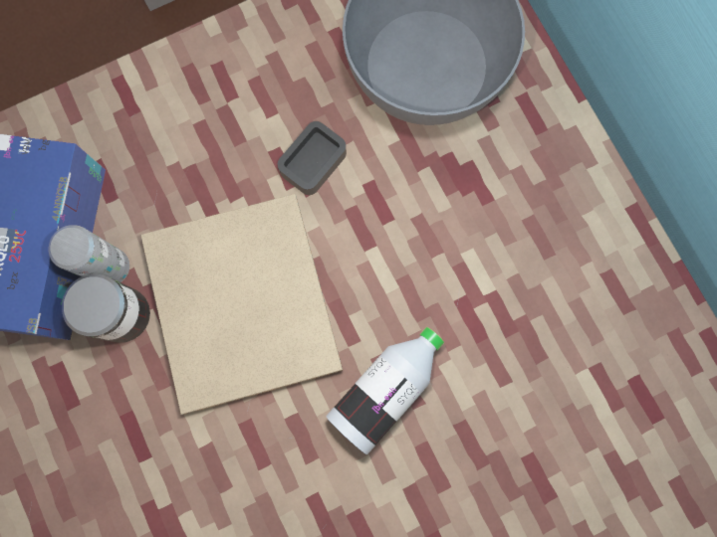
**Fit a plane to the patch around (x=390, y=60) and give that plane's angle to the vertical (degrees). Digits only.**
90

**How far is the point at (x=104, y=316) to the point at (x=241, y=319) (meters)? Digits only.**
0.17

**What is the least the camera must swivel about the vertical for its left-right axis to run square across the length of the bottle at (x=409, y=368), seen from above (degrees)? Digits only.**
44

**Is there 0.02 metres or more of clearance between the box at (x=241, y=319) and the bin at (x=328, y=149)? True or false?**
False

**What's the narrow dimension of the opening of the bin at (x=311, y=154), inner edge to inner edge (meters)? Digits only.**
0.04

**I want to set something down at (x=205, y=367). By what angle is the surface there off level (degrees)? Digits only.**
0

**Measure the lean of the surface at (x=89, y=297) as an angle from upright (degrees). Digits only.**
90

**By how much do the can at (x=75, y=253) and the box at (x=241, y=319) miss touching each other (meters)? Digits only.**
0.03

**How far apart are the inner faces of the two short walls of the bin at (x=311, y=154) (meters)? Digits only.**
0.07

